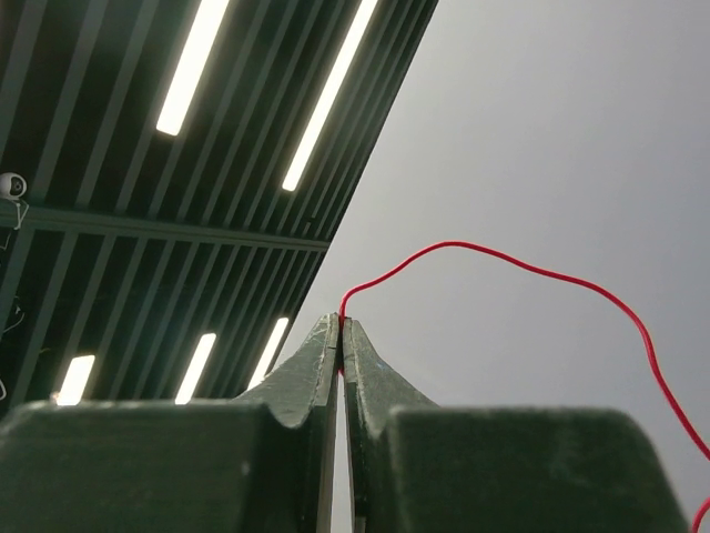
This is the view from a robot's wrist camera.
What is the Euclidean distance between pixel (383,158) and pixel (224,176)? Use inches. Number only.
55.7
What's the distance from my viewpoint to pixel (307,207)? Use inches. Number only.
103.9
Given pixel (688,269) and pixel (383,158), return the one closer to the camera.
pixel (688,269)
Is pixel (60,342) out past 200 inches from the camera?
no
distance camera pixel (454,228)
Use inches. Number only.
26.8
what is distance of pixel (224,176) to the camera
Use inches. Number only.
78.1
